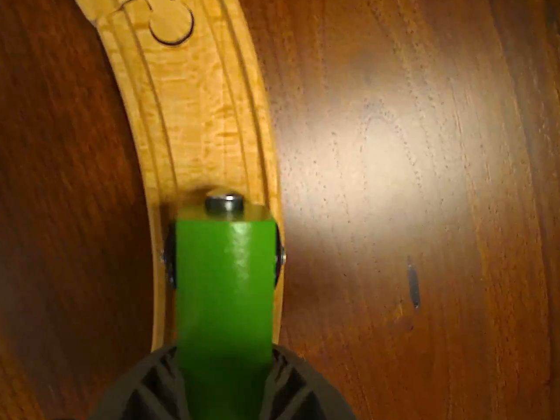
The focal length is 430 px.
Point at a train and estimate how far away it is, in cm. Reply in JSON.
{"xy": [225, 292], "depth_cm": 9.6}
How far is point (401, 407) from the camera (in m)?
0.153
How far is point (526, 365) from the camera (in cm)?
15.1
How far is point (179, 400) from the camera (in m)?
0.090
